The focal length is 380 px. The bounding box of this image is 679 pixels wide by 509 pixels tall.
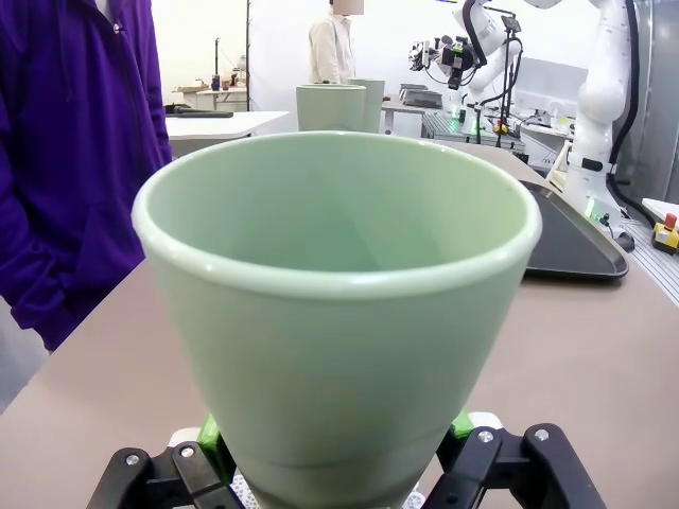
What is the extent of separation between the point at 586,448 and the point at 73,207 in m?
0.62

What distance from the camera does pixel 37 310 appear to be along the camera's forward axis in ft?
1.36

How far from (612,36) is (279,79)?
2866mm

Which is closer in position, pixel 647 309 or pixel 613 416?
pixel 613 416

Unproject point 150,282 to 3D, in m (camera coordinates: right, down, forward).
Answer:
(-0.162, 0.018, 0.314)

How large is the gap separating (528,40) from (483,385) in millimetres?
3497

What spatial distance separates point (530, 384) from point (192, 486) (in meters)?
0.22

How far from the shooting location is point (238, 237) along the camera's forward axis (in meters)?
0.10

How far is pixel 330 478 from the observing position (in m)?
0.08

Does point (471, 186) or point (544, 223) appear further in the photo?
point (544, 223)

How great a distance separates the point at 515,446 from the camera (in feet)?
0.29

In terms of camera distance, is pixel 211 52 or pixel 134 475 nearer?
pixel 134 475

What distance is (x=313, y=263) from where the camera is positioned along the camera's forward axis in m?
0.12

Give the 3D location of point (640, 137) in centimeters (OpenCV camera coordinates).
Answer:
(263.7, -107.9, 243.4)

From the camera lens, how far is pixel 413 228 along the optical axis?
0.11 meters

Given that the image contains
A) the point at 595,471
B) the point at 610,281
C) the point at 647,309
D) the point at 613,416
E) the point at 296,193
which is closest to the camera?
the point at 296,193

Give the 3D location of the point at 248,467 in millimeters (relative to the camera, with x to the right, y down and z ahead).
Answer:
(-22, 52, 87)

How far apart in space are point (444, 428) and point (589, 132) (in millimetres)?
968

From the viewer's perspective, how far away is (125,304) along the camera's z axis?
283 mm

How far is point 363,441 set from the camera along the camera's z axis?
0.07m

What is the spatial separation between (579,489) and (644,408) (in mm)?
203

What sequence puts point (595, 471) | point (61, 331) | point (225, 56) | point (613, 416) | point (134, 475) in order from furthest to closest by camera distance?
point (225, 56), point (61, 331), point (613, 416), point (595, 471), point (134, 475)

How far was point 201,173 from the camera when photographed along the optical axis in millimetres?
88
